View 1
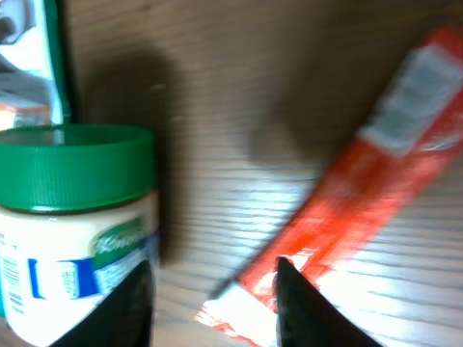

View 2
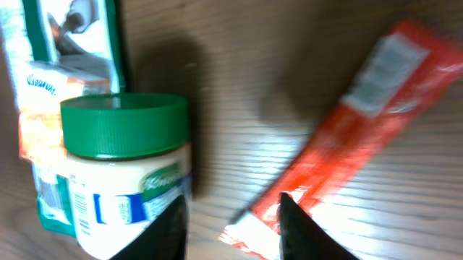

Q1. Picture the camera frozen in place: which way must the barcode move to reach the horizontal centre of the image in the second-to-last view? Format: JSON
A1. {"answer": "right"}

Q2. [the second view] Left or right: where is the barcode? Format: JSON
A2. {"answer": "left"}

